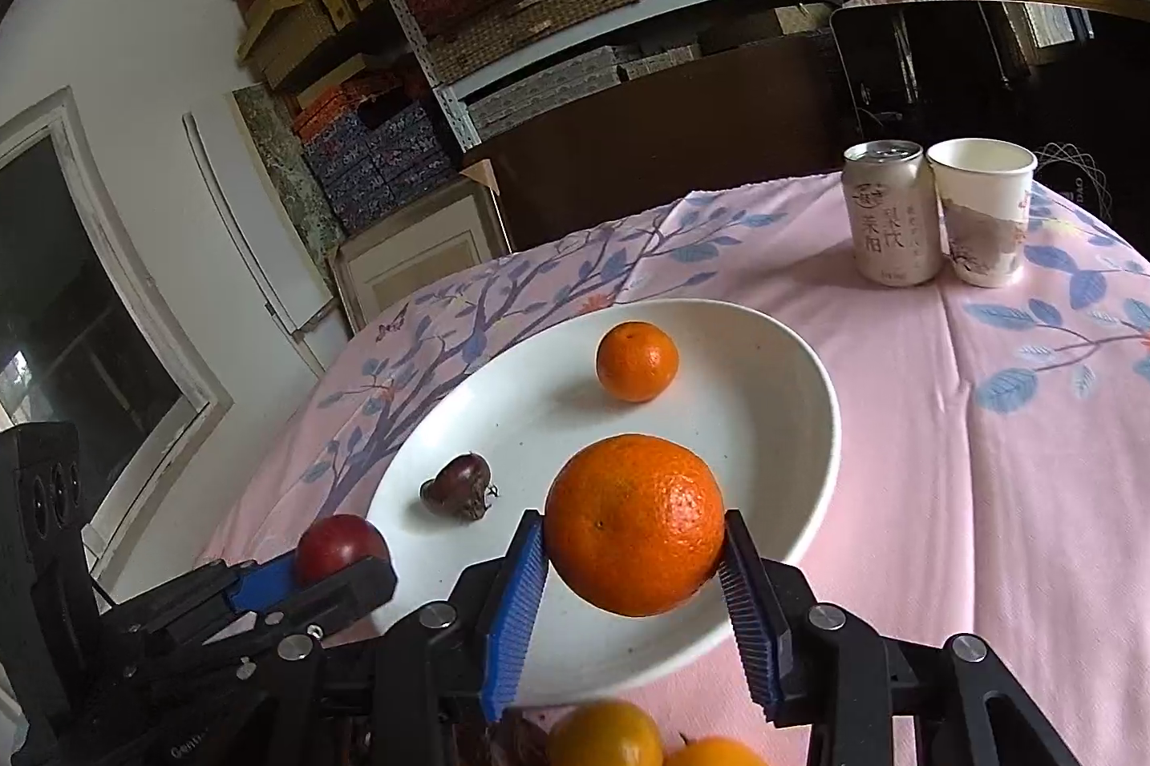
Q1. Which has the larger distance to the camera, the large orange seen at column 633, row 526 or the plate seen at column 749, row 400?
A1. Farther: the plate

